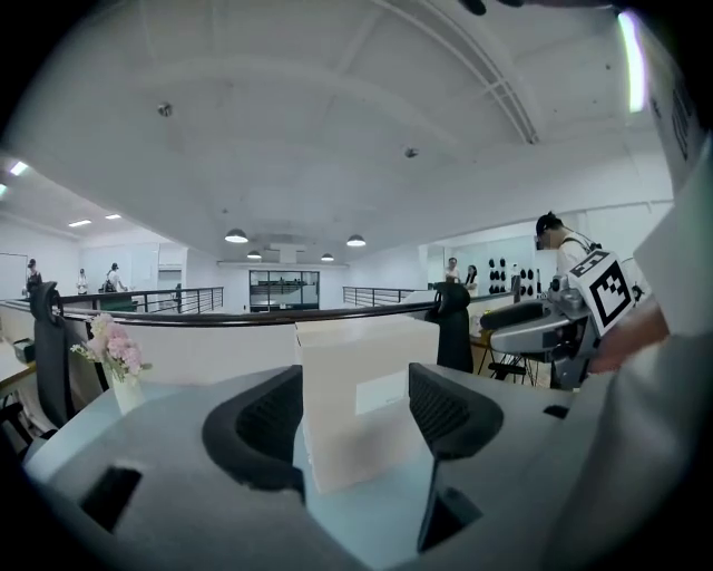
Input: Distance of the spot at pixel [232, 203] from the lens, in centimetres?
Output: 370.0
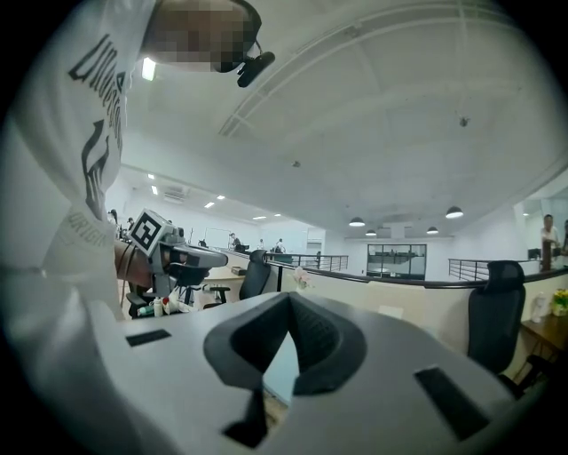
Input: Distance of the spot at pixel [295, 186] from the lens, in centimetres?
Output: 400.1
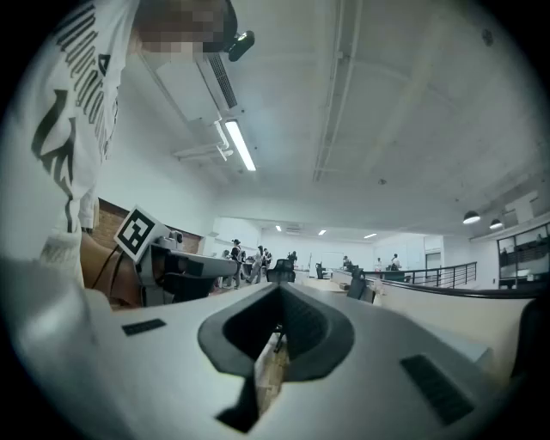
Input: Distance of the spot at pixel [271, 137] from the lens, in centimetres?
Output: 239.6
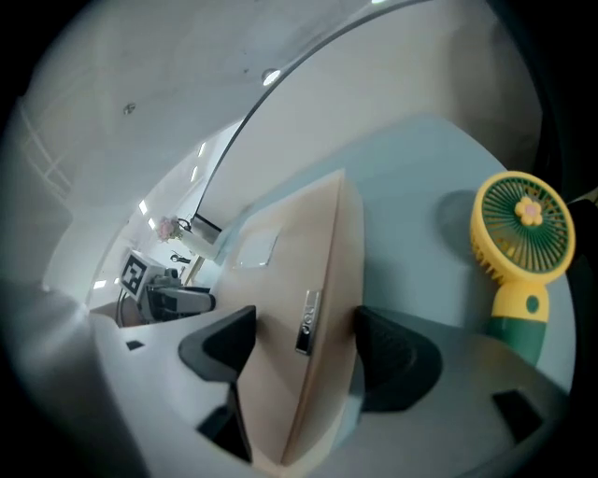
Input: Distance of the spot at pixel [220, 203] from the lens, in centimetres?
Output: 75.1
